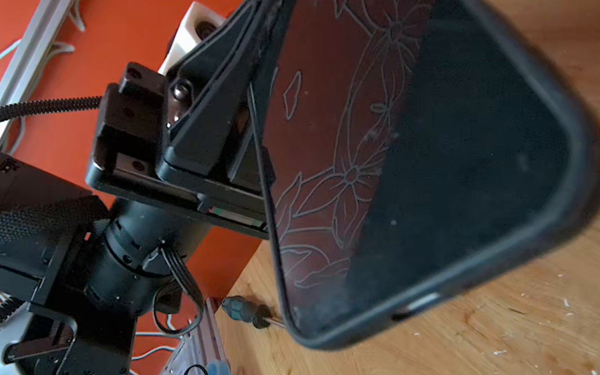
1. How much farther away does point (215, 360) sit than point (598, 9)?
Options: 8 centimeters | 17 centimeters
17 centimeters
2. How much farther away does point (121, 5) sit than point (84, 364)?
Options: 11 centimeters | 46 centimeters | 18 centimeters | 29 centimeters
29 centimeters
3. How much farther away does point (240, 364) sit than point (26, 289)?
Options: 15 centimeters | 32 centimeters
32 centimeters
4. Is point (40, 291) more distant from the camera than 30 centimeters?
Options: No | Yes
No
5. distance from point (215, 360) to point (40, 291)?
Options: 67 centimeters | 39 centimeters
39 centimeters
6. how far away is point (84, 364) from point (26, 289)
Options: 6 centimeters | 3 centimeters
6 centimeters
